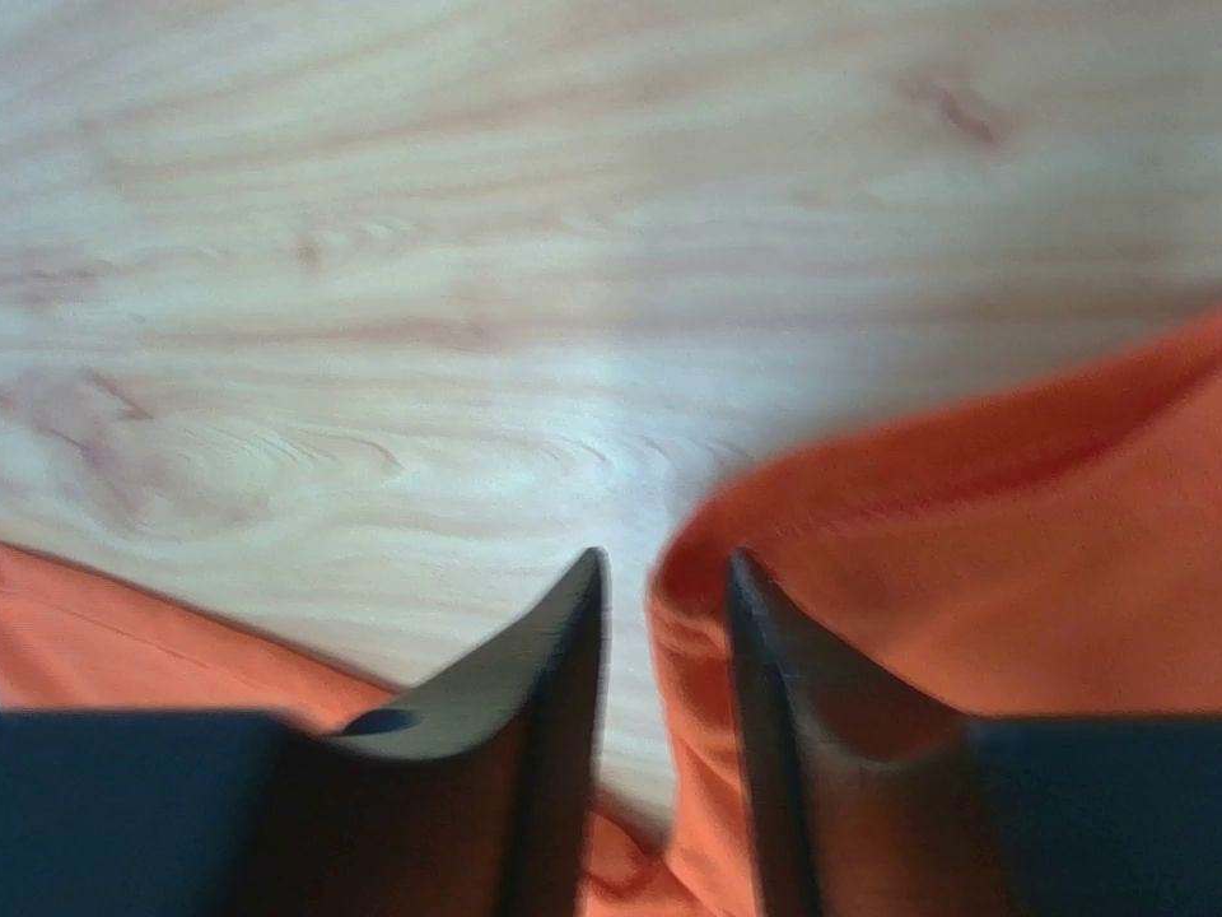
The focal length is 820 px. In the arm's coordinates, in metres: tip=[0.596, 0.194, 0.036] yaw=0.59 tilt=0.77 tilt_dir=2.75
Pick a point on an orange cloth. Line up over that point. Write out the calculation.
Orange cloth: at (685, 631)
Going straight down, the gripper lands at: (692, 536)
Gap right in the picture: about -0.001 m
Gap up in the picture: about -0.019 m
Picture right, in the arm's axes = (cos(yaw), sin(yaw)) = (cos(0.59), sin(0.59)) = (0.831, 0.556)
Picture up, in the arm's axes = (-sin(yaw), cos(yaw)) = (-0.556, 0.831)
Move = gap right * picture right + gap up * picture up = -0.001 * (0.831, 0.556) + (-0.019) * (-0.556, 0.831) = (0.010, -0.016) m
Target = tip + move = (0.596, 0.194) + (0.010, -0.016) = (0.606, 0.178) m
Length of the move = sqrt(0.010^2 + (-0.016)^2) = 0.019 m
Lined up before the move (within 0.02 m)? 0.019 < 0.02, so yes
